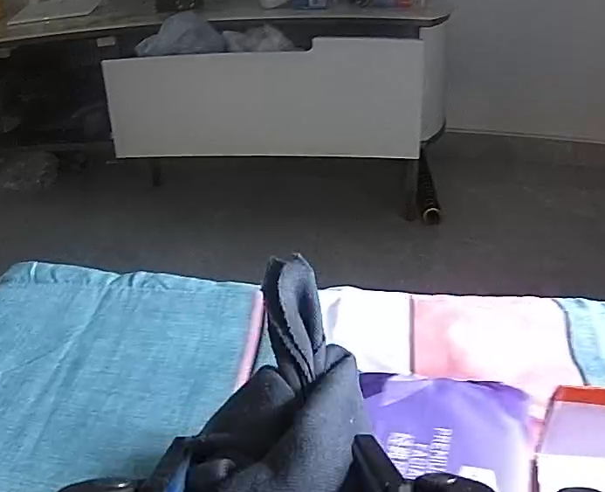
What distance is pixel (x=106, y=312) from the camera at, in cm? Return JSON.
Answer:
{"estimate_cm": 46.5}
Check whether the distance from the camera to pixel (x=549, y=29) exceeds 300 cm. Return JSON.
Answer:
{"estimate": false}
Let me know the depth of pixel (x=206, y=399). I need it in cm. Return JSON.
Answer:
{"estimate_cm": 38.8}
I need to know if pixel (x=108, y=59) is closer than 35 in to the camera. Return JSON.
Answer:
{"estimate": false}
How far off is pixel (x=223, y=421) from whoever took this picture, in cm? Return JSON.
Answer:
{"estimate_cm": 13.2}
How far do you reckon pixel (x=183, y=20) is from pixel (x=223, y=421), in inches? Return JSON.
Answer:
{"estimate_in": 45.3}
